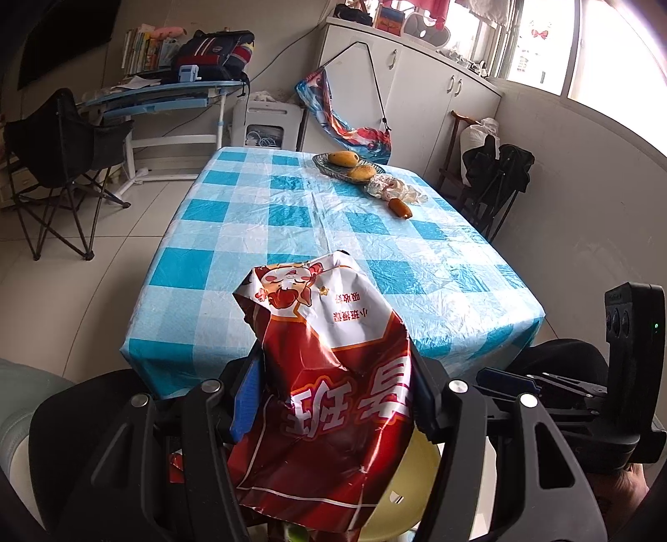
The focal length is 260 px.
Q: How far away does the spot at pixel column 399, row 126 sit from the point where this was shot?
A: 49.7in
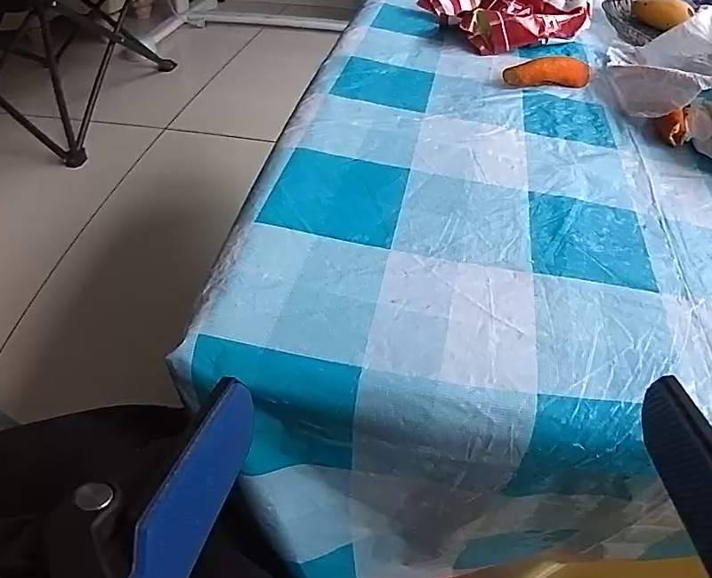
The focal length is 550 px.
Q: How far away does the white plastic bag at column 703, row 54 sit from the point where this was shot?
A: 12.0in
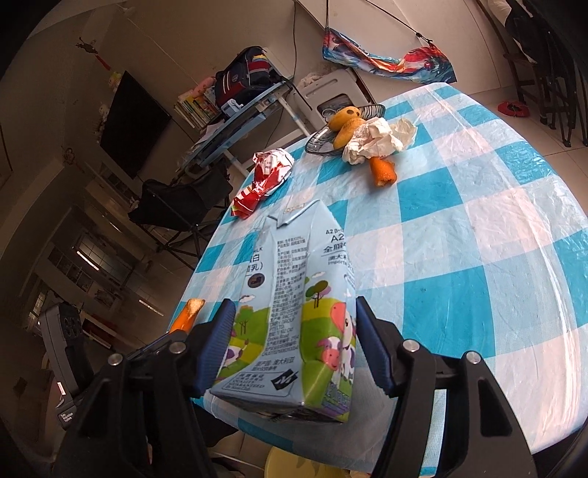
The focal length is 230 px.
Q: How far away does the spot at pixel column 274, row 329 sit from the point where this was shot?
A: 3.7in
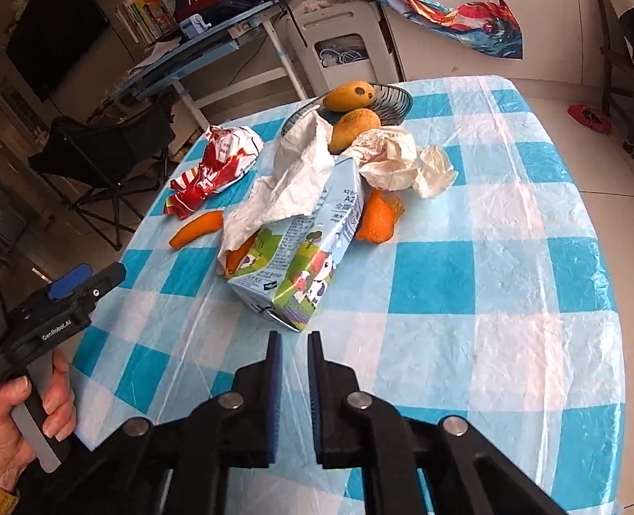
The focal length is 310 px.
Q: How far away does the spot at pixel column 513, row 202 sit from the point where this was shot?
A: 7.6in
